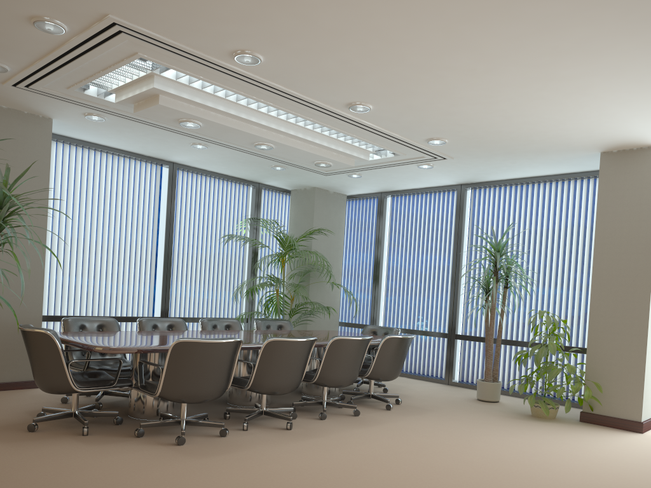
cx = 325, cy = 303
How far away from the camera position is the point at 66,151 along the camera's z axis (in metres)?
7.17

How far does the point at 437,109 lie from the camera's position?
5212mm

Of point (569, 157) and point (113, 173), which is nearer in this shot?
point (569, 157)

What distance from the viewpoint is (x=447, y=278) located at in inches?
344

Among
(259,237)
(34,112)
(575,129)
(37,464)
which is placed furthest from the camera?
(259,237)

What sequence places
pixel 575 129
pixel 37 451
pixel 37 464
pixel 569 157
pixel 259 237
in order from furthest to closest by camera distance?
1. pixel 259 237
2. pixel 569 157
3. pixel 575 129
4. pixel 37 451
5. pixel 37 464

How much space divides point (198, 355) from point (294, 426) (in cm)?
135

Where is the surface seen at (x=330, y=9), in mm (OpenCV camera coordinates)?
(30, -1837, 3504)

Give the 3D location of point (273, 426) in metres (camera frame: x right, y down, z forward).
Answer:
(-0.49, 1.15, 5.22)

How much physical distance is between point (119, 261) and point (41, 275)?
1502 millimetres

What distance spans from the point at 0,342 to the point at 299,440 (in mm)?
3590

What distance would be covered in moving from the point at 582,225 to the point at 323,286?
4.17 m

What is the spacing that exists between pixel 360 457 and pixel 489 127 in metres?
3.51

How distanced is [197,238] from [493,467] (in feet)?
19.4

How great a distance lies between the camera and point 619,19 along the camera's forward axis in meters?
3.40

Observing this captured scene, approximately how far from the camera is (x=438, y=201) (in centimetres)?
889

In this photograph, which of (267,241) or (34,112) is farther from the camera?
(267,241)

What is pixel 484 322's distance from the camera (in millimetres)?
8220

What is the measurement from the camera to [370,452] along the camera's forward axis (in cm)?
455

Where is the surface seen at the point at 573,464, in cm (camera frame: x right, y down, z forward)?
(202, 131, 457)

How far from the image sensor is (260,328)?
7.66 metres

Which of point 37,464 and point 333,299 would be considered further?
point 333,299

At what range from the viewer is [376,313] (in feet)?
31.1
